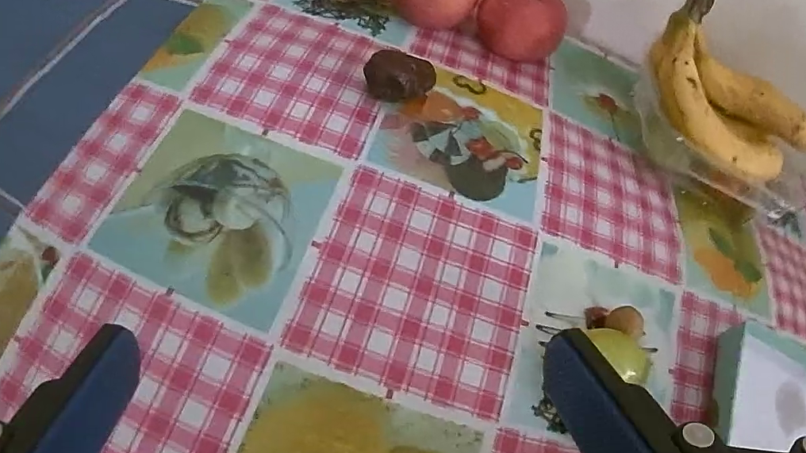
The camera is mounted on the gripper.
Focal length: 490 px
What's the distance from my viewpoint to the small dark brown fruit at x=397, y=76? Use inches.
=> 12
